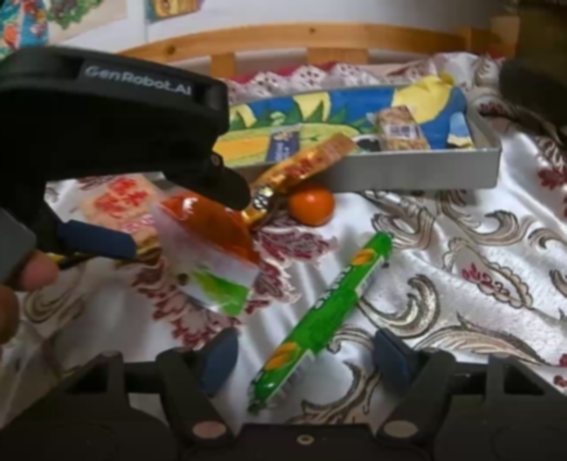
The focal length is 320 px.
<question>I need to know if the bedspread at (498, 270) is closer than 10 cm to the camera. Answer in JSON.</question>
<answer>{"value": false}</answer>
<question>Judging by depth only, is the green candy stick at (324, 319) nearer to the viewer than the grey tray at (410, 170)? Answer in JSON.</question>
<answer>{"value": true}</answer>
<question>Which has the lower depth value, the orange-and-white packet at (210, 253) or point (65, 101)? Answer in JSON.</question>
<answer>{"value": "point (65, 101)"}</answer>
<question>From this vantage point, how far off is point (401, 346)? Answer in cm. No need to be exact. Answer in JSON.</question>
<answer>{"value_cm": 10}</answer>
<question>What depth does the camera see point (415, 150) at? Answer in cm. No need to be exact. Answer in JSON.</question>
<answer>{"value_cm": 23}</answer>
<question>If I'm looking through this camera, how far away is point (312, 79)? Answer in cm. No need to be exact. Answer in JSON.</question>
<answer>{"value_cm": 49}</answer>
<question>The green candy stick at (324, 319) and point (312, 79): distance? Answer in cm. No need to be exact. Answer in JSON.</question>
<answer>{"value_cm": 45}</answer>
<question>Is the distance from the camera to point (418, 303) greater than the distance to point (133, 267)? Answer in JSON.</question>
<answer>{"value": false}</answer>
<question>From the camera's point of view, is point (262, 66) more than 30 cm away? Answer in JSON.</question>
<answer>{"value": true}</answer>
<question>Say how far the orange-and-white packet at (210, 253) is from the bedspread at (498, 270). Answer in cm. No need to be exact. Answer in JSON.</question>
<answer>{"value_cm": 19}</answer>
